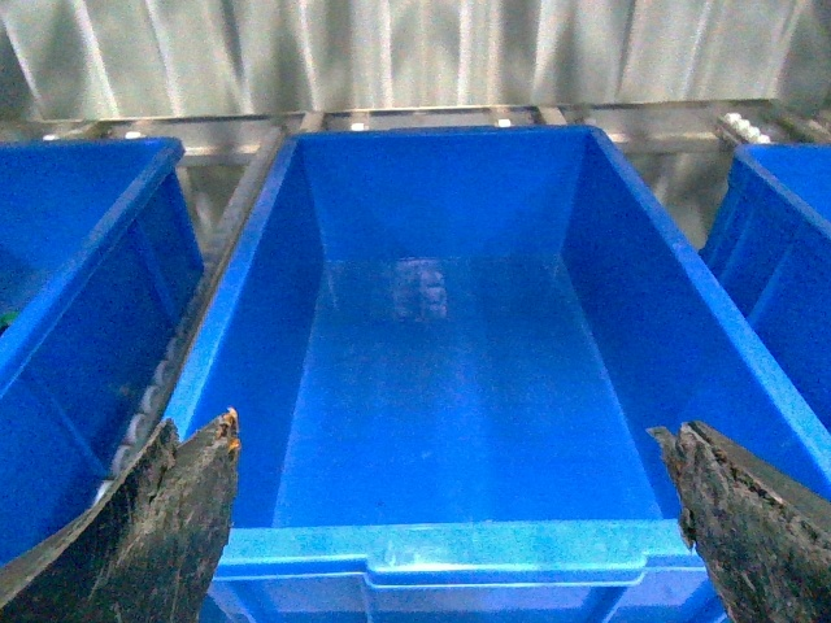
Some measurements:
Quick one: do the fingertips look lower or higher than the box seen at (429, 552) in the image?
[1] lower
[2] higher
2
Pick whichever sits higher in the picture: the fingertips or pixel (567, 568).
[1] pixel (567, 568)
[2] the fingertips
2
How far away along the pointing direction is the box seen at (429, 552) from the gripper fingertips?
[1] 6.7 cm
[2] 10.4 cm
1
